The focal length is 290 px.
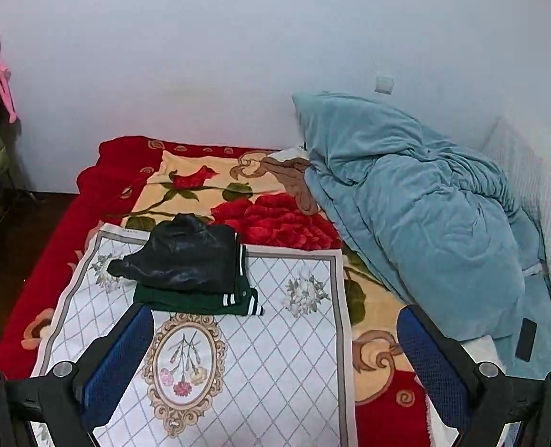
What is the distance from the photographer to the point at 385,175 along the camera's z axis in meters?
0.83

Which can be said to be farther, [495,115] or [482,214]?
[495,115]

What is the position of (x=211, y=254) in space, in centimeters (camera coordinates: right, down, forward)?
(-16.6, 8.1, 74.6)

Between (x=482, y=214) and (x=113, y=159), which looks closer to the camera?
(x=482, y=214)

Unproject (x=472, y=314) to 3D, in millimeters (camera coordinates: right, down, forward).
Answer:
(505, 233, 601)

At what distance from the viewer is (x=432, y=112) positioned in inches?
44.59

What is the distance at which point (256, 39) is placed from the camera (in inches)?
38.12

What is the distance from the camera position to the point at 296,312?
0.76 meters

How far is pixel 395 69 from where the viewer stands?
3.334 feet

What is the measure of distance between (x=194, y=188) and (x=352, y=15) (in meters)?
0.91

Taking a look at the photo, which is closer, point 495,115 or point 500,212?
point 500,212

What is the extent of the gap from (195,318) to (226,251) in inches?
7.70

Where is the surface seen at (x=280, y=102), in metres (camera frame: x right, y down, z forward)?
(0.023, -0.510, 1.160)

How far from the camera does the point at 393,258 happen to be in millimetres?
758

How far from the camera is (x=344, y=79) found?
1.07 meters

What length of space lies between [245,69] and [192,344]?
1004mm

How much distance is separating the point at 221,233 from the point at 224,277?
0.13m

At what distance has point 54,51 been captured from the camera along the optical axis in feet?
2.94

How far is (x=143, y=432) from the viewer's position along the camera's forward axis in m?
0.47

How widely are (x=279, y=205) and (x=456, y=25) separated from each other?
3.534 ft

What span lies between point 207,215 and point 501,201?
1055mm
